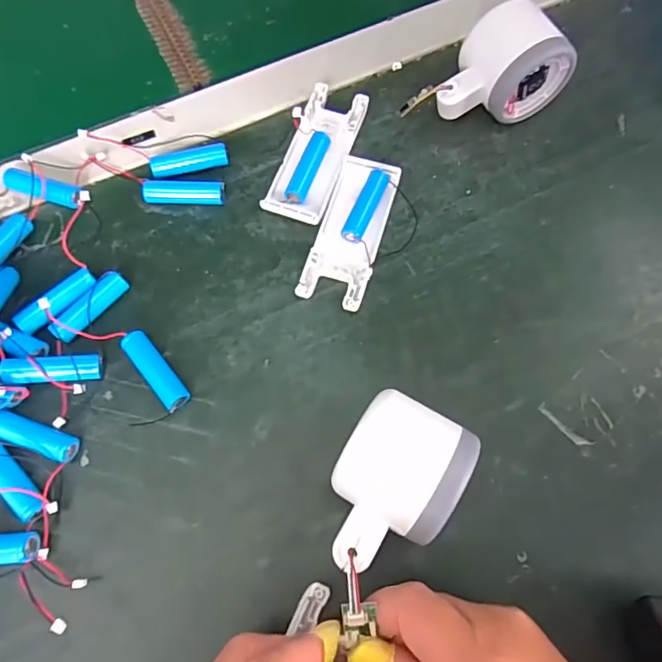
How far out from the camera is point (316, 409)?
0.968 feet

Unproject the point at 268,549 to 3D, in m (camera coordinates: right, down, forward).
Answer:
(-0.033, 0.115, 0.270)

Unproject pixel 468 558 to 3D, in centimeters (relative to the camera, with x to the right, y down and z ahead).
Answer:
(7.2, 11.8, 26.7)

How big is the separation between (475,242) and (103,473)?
10.35 inches

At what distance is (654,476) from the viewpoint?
0.280 meters

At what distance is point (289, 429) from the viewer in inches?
11.46

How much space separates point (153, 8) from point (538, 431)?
0.417 metres

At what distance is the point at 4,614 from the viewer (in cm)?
25.7

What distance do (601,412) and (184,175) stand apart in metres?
0.297

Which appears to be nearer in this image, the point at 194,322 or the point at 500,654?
the point at 500,654

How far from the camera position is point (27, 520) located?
263mm

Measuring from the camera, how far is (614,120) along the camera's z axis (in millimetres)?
365

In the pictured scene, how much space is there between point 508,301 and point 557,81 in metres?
0.156

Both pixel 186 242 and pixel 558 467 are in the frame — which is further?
pixel 186 242

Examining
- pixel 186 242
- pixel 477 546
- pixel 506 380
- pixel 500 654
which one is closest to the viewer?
pixel 500 654

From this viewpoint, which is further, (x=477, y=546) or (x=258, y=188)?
(x=258, y=188)

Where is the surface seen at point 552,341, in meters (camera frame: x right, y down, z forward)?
(0.133, 0.006, 0.309)

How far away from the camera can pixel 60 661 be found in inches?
9.80

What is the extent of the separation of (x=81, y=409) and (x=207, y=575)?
11.6cm

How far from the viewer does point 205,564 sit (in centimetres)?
26.8

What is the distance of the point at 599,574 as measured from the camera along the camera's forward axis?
0.262 m

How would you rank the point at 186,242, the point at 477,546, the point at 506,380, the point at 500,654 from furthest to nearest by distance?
the point at 186,242, the point at 506,380, the point at 477,546, the point at 500,654

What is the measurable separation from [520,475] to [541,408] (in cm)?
4.1
